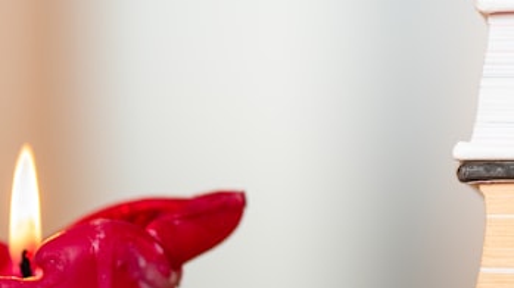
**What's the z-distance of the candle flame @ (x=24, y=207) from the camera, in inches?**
In this image, the depth of the candle flame @ (x=24, y=207) is roughly 21.1 in.

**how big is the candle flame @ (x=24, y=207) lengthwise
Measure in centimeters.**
End to end, the candle flame @ (x=24, y=207) spans about 2.7 cm.

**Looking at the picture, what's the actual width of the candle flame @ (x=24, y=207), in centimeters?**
Width-wise, the candle flame @ (x=24, y=207) comes in at 0.6 cm.

